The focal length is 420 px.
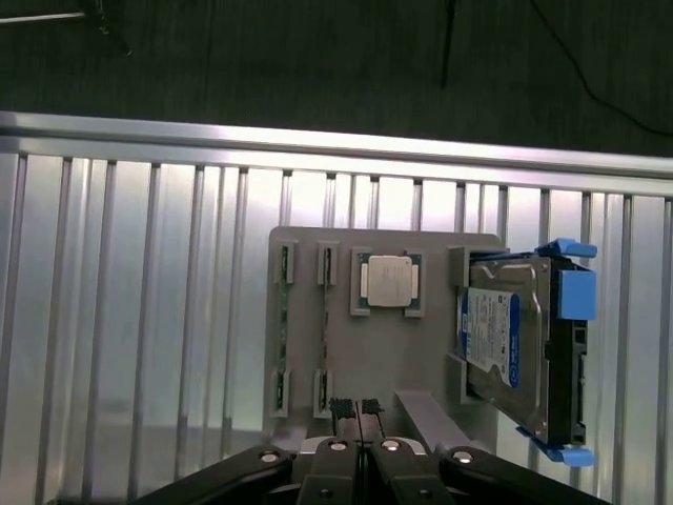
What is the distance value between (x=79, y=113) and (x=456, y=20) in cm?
118.4

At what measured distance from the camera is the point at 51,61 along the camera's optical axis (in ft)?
3.99

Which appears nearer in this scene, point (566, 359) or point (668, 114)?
point (566, 359)

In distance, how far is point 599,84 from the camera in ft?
4.26

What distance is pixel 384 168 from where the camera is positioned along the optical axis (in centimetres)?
38.0

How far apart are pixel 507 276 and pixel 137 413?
1.081ft

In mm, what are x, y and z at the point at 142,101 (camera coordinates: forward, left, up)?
(1223, 575, 464)

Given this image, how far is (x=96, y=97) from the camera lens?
1216mm

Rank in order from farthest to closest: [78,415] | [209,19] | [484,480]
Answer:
[209,19], [78,415], [484,480]

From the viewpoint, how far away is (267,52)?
125.1 centimetres

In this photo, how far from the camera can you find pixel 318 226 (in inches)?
14.78

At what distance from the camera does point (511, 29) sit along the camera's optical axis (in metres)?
1.29

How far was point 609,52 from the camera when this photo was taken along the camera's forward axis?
1309 mm

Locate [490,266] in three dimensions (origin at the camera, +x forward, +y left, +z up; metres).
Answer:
(0.298, -0.112, -0.007)

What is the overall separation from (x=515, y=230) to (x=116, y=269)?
36.6 centimetres

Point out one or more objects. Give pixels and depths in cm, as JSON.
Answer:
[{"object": "tray", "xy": [389, 358], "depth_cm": 36.4}, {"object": "ram", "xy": [323, 326], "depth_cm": 36.1}]

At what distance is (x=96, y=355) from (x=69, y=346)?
25 millimetres

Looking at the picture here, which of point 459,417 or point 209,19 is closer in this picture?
point 459,417
